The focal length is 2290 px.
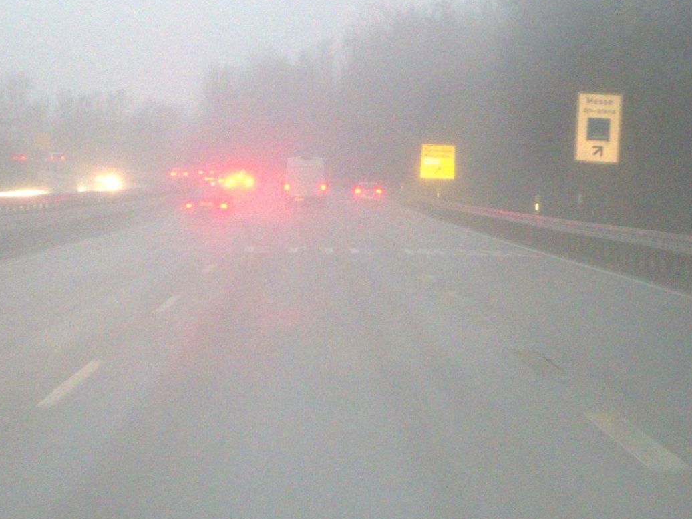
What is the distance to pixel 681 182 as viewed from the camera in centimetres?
6158

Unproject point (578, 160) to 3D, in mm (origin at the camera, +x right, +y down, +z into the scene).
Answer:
(6290, -2660, 61766)

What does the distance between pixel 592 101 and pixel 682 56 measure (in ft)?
8.76

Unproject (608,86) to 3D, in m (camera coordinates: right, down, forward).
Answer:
(7.08, -4.63, 61.61)

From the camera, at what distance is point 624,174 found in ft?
203

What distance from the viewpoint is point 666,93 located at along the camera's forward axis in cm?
6146

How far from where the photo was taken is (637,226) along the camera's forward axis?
6176 cm

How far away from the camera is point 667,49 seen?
61.4 m

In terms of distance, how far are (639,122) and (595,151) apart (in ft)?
4.69

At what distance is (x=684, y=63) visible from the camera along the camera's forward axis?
6133 centimetres

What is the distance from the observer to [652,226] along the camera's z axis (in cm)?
6169

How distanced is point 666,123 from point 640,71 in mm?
1551

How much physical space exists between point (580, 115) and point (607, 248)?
144 inches

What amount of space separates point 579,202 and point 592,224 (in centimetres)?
70

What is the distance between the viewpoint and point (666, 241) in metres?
61.6

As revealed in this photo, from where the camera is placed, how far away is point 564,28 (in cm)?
6153

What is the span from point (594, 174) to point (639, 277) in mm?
3019

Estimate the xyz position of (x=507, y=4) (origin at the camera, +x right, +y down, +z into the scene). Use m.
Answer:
(4.38, -6.84, 61.66)
